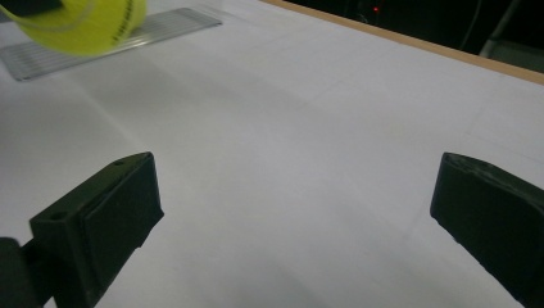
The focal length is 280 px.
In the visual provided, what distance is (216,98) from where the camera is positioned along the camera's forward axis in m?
0.247

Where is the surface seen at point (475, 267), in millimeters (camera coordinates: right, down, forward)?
(104, 58, 141)

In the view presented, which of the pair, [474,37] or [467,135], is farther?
[474,37]

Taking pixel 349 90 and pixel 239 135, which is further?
pixel 349 90

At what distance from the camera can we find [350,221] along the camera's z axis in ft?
0.519

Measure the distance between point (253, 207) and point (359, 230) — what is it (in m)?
0.061

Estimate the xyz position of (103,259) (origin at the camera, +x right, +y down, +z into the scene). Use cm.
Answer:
(-3.8, 2.4, 6.2)

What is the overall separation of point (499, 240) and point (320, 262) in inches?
3.29

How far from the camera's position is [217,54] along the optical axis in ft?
1.032

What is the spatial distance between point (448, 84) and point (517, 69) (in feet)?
0.476

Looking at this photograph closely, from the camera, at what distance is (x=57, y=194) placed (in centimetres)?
16.3

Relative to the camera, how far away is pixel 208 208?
161 mm

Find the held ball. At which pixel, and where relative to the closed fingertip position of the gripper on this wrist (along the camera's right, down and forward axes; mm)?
(77, 19), offset (-109, -76, 31)

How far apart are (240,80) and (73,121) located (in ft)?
0.473

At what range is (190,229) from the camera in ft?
0.493

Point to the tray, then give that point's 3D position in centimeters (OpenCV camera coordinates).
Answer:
(148,30), at (-15.9, -16.0, 35.8)

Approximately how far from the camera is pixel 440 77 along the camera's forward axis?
11.69 inches

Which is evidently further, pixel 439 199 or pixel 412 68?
pixel 412 68

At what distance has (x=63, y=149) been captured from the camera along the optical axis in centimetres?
19.1
